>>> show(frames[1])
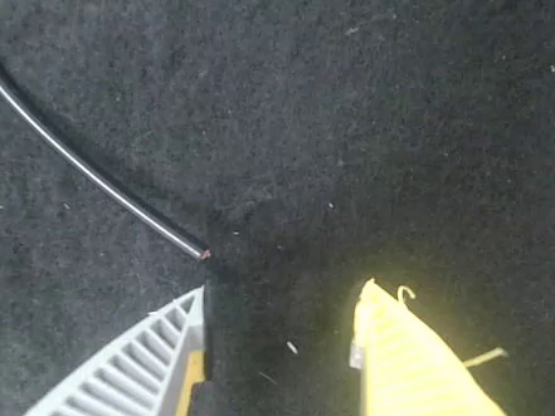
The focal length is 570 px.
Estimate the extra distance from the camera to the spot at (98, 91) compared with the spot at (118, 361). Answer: 39 mm
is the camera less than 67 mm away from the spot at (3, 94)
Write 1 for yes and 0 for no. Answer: 0
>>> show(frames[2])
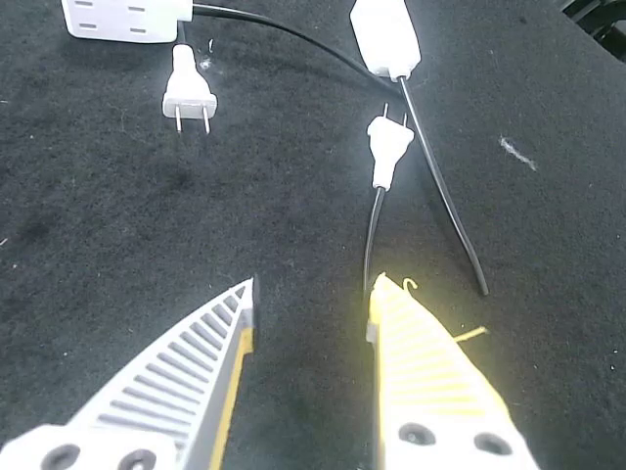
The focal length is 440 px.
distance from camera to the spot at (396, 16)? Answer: 260 mm
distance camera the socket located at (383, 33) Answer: 254 mm
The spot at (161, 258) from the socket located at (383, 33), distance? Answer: 177 mm
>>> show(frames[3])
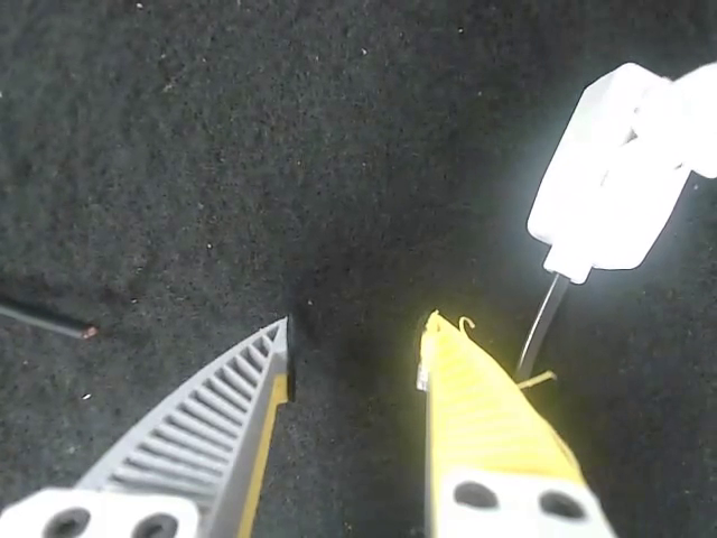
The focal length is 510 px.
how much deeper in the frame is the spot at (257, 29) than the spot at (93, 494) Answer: 71 mm
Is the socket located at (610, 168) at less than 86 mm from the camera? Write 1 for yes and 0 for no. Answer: 0
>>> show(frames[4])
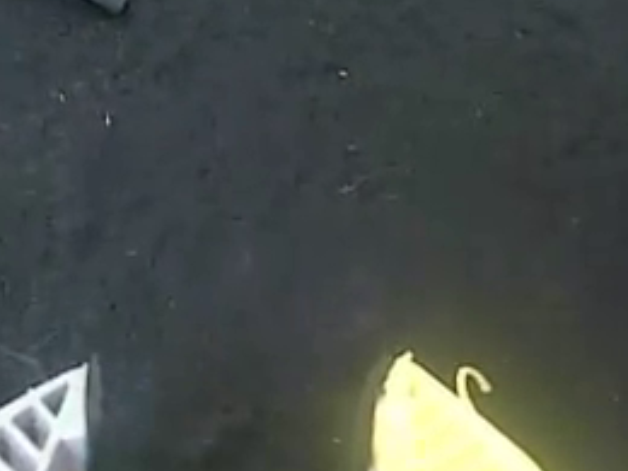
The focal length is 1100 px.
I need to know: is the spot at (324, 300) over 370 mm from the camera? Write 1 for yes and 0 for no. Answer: 0
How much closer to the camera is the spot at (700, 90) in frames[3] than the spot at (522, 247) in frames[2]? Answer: 133 mm
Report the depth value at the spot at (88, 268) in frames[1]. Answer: 138 mm
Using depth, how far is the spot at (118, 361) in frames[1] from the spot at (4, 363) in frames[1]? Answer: 52 mm
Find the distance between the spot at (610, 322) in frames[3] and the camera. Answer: 148 mm
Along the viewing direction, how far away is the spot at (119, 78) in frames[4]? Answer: 195 mm
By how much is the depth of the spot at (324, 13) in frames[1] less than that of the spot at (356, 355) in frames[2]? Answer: 44 mm
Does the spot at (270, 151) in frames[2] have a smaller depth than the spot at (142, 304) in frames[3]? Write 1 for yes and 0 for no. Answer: 0
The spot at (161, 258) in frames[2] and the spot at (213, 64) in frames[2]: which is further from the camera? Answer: the spot at (213, 64) in frames[2]
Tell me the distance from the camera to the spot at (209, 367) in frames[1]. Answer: 127 mm
